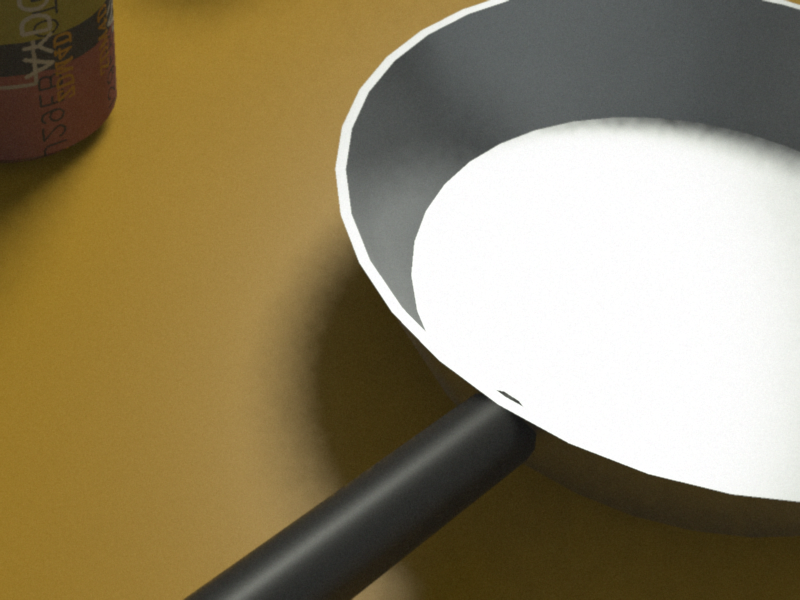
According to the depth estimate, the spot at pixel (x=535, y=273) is 484 millimetres from the camera.
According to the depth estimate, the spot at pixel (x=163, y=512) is 406 millimetres from the camera.
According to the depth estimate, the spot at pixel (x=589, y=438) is 434 millimetres from the camera.
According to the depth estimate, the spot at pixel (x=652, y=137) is 544 millimetres from the camera.
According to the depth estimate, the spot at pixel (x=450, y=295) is 473 millimetres from the camera.
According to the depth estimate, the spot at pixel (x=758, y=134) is 550 millimetres from the camera.
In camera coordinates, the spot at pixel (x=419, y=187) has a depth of 499 millimetres.
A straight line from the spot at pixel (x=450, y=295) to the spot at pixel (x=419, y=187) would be 45 millimetres long.
